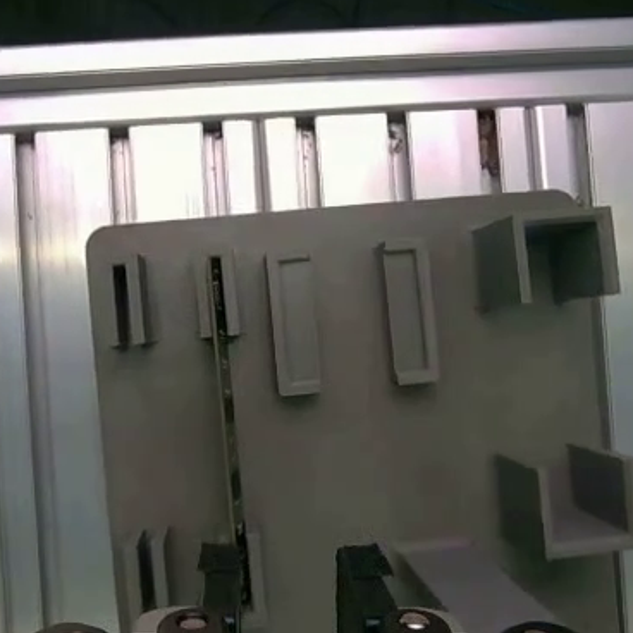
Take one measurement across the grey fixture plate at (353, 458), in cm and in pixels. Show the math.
Actual size: about 20.7 cm
Opposite edges: (106, 480), (602, 439)
Size in pixels = sqrt((602 - 106)^2 + (480 - 439)^2) = 498 px
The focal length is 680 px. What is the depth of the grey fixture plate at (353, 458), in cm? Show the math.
Distance from the camera = focal length * actual size / size in pixels = 680 * 20.7 / 498 = 28.3 cm
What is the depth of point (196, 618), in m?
0.110
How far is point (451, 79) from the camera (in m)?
0.295
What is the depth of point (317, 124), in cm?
29.2
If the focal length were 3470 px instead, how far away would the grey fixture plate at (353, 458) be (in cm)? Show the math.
Distance from the camera = focal length * actual size / size in pixels = 3470 * 20.7 / 498 = 144.2 cm
